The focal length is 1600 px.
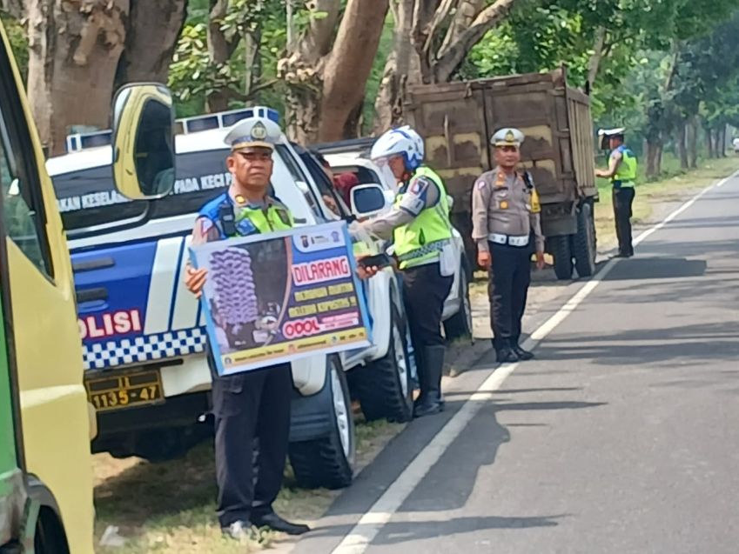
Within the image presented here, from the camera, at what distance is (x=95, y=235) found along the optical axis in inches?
300

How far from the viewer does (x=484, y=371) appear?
12.2 metres

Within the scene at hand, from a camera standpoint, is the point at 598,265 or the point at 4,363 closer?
the point at 4,363

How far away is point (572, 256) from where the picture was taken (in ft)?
67.2

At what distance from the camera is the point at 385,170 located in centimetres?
1246

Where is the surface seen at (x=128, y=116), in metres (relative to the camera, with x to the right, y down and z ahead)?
(-0.69, -0.46, 4.59)

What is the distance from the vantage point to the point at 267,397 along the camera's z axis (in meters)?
7.18

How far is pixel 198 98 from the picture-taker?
17.8 m

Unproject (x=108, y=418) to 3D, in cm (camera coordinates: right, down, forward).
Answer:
(-123, 67, 752)

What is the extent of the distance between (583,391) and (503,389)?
0.65 metres

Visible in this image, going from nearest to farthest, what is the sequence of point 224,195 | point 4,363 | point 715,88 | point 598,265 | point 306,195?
point 4,363
point 224,195
point 306,195
point 598,265
point 715,88

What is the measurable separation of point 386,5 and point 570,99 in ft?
12.2

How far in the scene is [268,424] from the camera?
7.19 m

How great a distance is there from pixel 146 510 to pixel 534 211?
5.14 metres

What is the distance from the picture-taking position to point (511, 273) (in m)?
12.3

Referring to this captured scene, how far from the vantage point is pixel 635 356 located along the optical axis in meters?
12.5

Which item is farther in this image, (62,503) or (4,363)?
(62,503)

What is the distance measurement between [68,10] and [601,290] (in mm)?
10003

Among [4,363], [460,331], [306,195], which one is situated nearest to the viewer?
[4,363]

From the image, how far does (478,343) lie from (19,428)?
36.3 ft

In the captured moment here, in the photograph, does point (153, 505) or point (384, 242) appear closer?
point (153, 505)

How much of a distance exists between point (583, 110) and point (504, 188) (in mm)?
9992

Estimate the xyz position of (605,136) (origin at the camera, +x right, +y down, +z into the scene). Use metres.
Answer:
(3.29, -1.95, 22.30)
